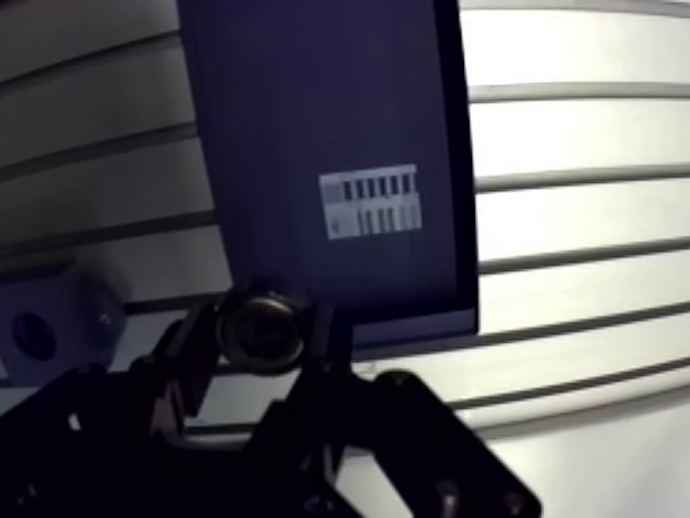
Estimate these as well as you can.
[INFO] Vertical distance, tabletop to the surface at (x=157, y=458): 20.0 cm
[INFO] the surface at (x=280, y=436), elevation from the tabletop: 19.4 cm
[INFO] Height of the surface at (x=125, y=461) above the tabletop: 20.3 cm
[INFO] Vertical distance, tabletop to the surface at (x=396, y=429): 18.0 cm
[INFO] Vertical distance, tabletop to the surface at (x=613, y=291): 0.0 cm
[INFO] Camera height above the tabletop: 27.1 cm
